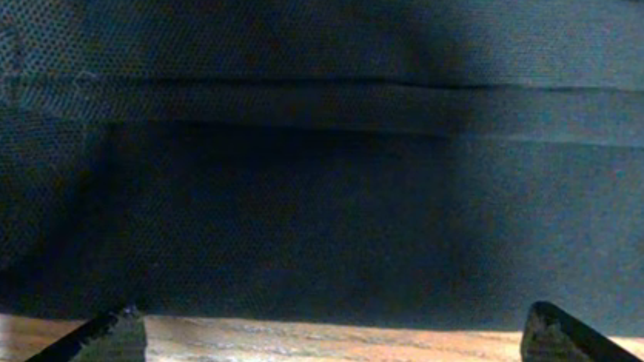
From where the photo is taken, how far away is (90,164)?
0.367 ft

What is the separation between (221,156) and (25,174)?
0.042 m

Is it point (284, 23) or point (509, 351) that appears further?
point (509, 351)

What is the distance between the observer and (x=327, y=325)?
126mm

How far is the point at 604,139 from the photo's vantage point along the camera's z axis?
147 mm

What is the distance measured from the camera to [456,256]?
0.441 feet

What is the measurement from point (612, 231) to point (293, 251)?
0.096 m

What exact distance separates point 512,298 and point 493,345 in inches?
0.55

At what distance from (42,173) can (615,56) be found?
0.154 metres

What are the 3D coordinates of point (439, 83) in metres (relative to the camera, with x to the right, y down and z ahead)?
(0.031, -0.025, 0.129)

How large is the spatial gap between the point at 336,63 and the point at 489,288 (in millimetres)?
73

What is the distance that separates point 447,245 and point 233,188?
0.058 metres

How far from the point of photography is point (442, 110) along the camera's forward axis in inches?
5.13

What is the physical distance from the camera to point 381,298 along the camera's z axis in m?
0.129

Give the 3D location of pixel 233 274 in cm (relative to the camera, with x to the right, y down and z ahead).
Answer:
(-2.1, 2.2, 11.9)

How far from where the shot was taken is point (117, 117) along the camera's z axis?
10.7cm

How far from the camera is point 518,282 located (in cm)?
13.9

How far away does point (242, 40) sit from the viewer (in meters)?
0.114

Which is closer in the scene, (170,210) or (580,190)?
(170,210)

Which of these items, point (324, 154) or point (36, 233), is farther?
point (324, 154)

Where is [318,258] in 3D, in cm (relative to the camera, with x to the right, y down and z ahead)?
(-0.1, 1.9, 12.5)
